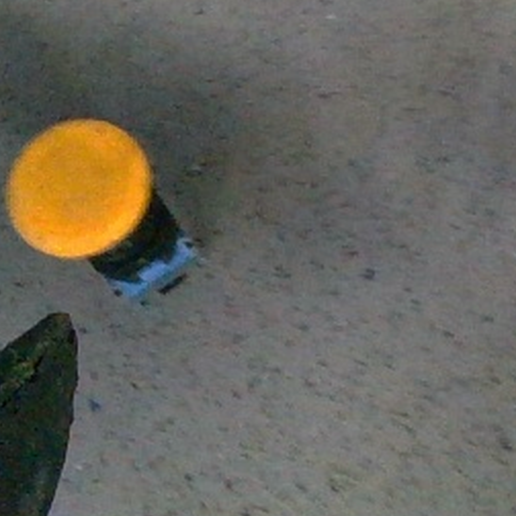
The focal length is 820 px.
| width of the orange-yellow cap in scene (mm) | 38 |
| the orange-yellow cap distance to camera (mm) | 212 |
